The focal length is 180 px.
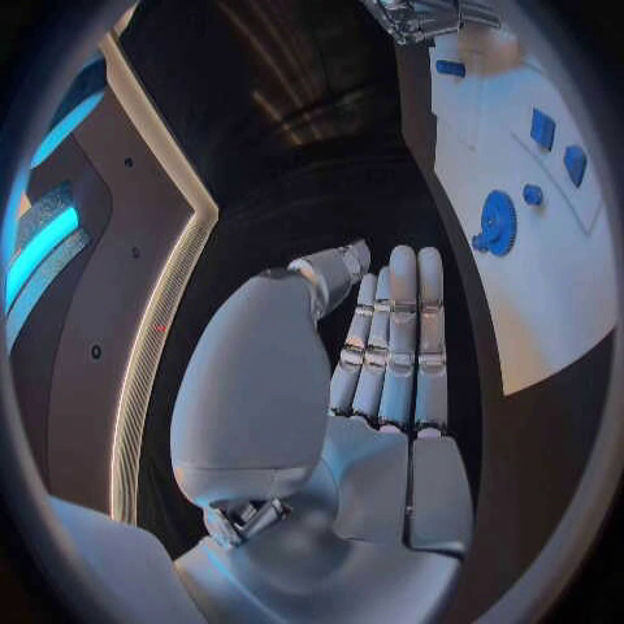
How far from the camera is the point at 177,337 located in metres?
0.971

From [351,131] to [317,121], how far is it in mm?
264

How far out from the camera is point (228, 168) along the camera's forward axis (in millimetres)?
1339

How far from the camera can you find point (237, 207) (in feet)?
4.744

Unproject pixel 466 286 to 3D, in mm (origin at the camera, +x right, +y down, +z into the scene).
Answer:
(267, -36, 241)

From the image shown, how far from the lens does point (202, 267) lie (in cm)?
121.4

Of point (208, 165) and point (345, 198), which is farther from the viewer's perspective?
point (208, 165)

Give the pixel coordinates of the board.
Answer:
(546,313)

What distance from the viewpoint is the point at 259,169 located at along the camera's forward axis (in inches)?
53.55

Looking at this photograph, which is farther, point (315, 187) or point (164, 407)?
point (315, 187)

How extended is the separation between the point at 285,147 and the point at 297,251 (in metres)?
0.916

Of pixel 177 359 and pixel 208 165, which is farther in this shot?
pixel 208 165

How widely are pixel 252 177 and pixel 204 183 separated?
1.748 ft

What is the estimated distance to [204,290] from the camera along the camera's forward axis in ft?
3.476

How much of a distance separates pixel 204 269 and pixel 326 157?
1.190 meters

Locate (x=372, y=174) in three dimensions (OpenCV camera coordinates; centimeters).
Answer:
(36.3, -68.9, 94.2)

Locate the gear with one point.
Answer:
[495,225]

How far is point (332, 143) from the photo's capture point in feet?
3.765

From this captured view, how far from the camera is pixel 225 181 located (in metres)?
1.434
